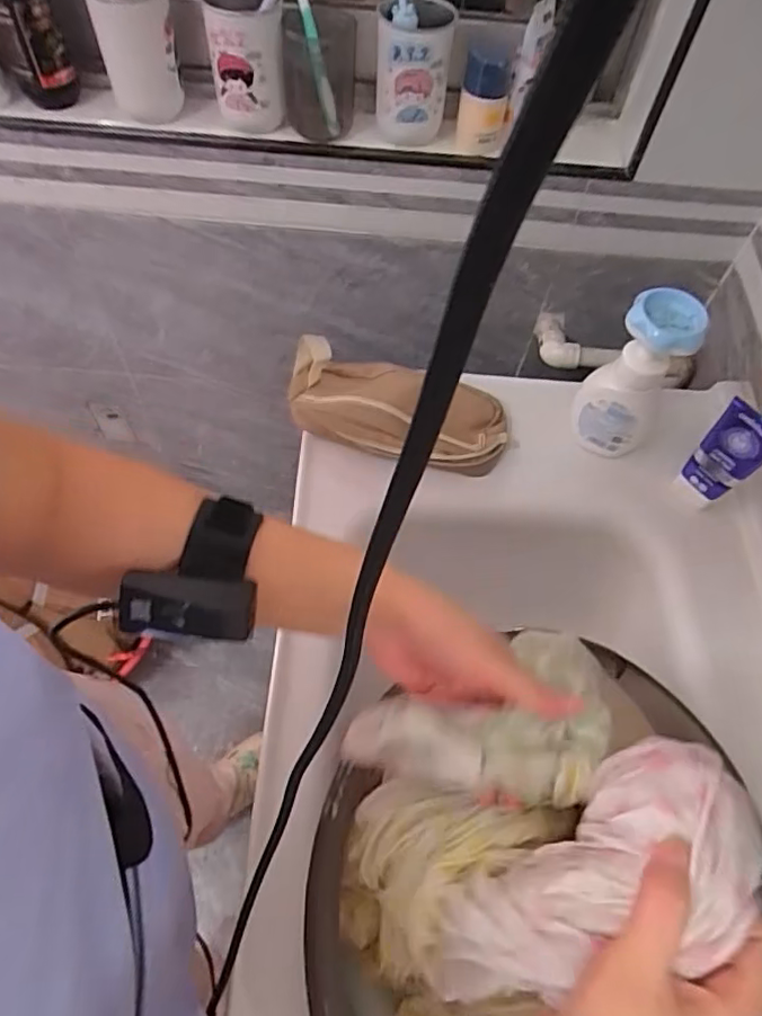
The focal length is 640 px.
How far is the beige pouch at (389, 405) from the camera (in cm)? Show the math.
Endpoints: (291, 377), (507, 447)
Real size ≈ 24.7 cm
Apparent size = √((507 - 291)² + (447 - 377)²) = 227 px
Distance from the camera = focal length × real size / apparent size = 640 × 24.7 / 227 = 69.6 cm
